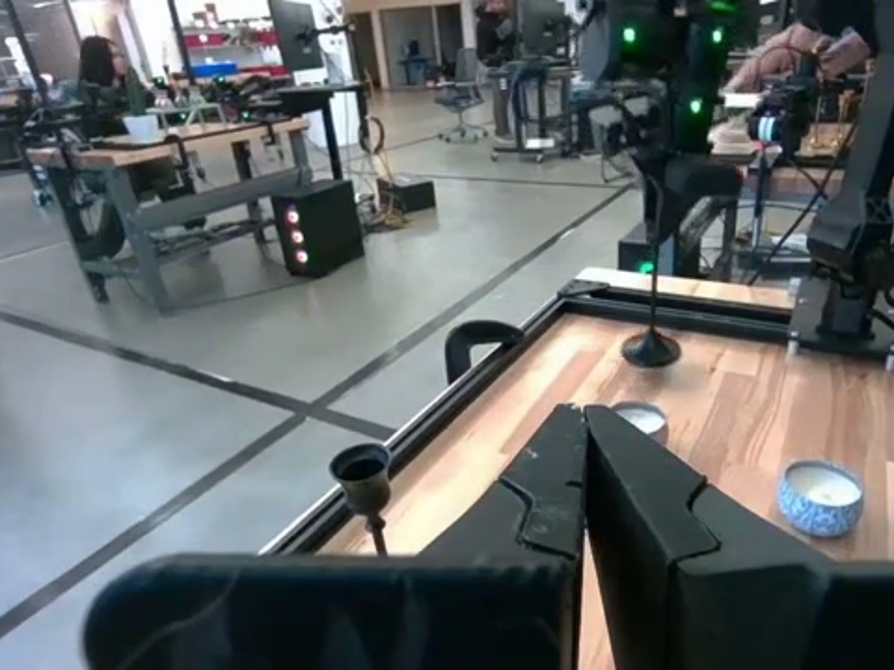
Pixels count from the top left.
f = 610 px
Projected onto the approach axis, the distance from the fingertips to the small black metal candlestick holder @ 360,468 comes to 7 in.
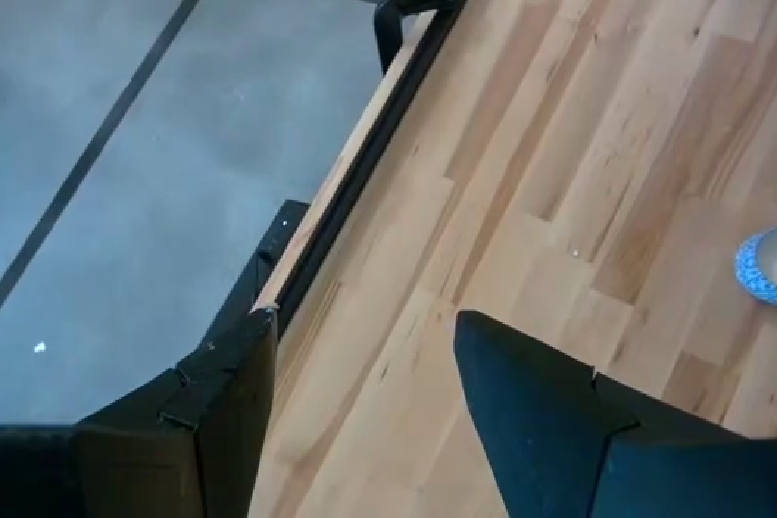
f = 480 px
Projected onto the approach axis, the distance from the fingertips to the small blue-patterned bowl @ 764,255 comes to 10 in.
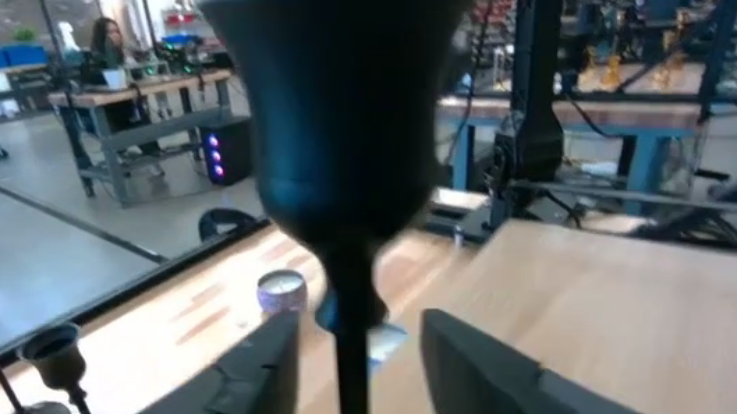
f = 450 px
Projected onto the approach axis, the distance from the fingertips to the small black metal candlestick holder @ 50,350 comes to 5 in.
